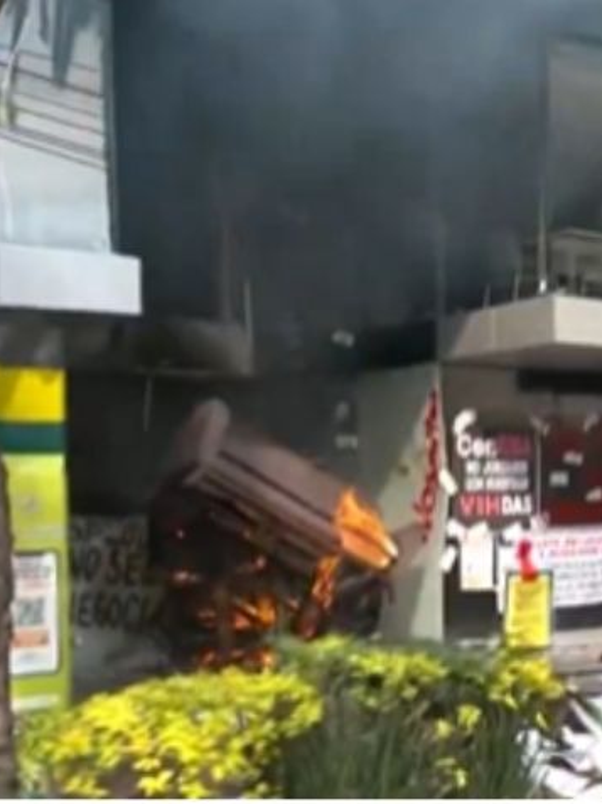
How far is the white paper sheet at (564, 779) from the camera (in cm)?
618.4
